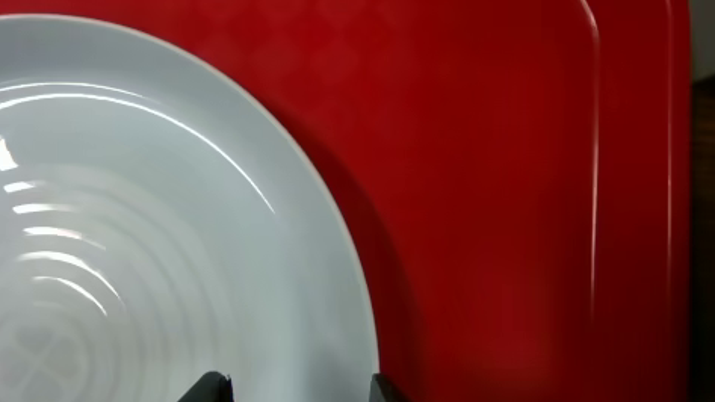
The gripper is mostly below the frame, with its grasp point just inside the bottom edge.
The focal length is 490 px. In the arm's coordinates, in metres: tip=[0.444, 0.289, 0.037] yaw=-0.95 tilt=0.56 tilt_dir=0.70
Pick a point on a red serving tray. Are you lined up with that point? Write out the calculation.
Red serving tray: at (466, 68)
Going straight down, the gripper lands at: (300, 365)
Gap right in the picture ≈ 0.048 m
Gap up in the picture ≈ 0.084 m
Picture right, in the arm's axes = (cos(yaw), sin(yaw)) = (cos(-0.95), sin(-0.95)) = (0.582, -0.813)
Picture up, in the arm's axes = (-sin(yaw), cos(yaw)) = (0.813, 0.582)
Move = gap right × picture right + gap up × picture up = 0.048 × (0.582, -0.813) + 0.084 × (0.813, 0.582) = (0.096, 0.010) m
Goal = tip + move = (0.444, 0.289) + (0.096, 0.010) = (0.540, 0.299) m
Length of the move = √(0.096² + 0.010²) = 0.097 m
Lined up (within 0.02 m)? 0.097 ≥ 0.02, so no
